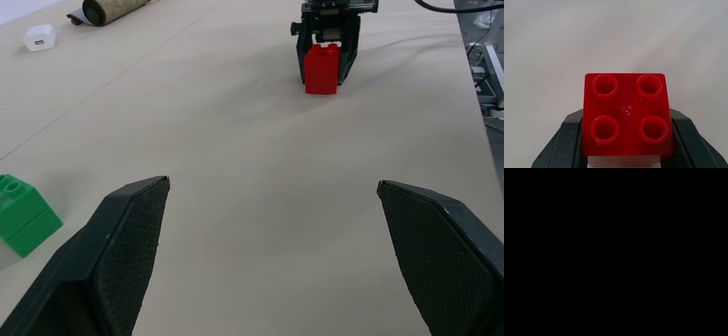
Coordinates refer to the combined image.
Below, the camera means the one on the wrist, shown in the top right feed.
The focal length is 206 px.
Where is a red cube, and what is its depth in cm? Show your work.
Position in the image: (627, 117)
Endpoints: (582, 120), (671, 120)
Apparent span = 671 - 582 = 89 px
Physical span ≈ 3.2 cm
Depth = focal length · physical span / apparent span = 206 · 3.2 / 89 = 7.4 cm
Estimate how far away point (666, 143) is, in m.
0.069
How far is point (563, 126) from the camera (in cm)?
7.3
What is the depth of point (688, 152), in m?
0.063
